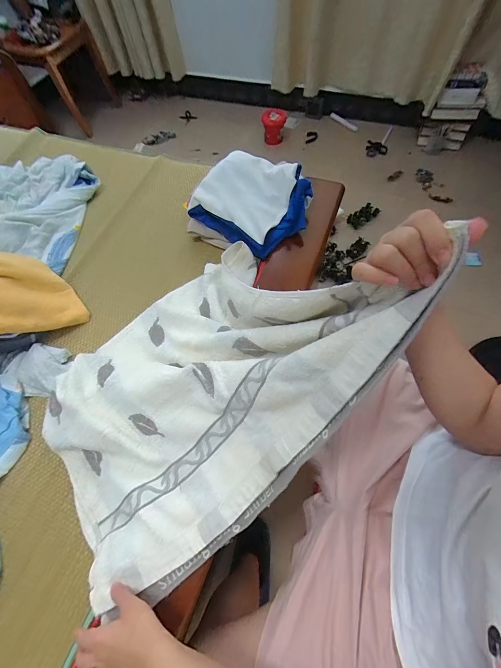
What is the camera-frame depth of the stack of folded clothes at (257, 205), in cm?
69.0
